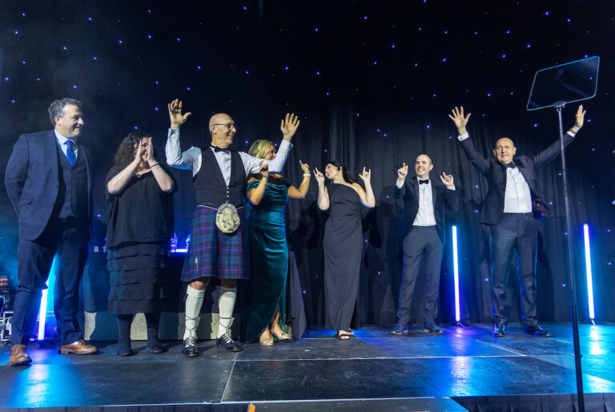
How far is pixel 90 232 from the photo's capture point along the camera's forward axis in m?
3.30

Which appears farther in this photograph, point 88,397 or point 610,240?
point 610,240

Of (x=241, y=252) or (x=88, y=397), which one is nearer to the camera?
(x=88, y=397)

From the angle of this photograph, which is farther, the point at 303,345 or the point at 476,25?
the point at 476,25

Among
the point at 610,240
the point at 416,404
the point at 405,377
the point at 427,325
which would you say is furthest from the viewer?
the point at 610,240

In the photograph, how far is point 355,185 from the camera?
4.10 meters

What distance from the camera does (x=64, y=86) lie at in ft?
14.5

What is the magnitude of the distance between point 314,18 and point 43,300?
13.1 ft

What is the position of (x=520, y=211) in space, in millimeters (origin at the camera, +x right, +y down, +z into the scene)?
(2033, 50, 3916)

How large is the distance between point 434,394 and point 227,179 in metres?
2.01

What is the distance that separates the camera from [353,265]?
3.87 metres

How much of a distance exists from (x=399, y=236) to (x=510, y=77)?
8.39 feet

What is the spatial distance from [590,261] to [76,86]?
611cm

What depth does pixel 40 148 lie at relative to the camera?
3084 millimetres

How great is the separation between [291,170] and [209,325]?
1.86m

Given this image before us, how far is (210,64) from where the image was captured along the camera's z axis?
180 inches

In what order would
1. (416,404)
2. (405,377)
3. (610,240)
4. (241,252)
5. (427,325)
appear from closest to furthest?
1. (416,404)
2. (405,377)
3. (241,252)
4. (427,325)
5. (610,240)

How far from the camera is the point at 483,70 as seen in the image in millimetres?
5012

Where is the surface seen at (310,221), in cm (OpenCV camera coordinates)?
(3, 17, 456)

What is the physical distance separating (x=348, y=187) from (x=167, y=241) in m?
1.76

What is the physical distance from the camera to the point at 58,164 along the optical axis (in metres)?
3.10

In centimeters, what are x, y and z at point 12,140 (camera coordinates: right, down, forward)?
(-310, -68, 431)

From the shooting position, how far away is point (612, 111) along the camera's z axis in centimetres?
495
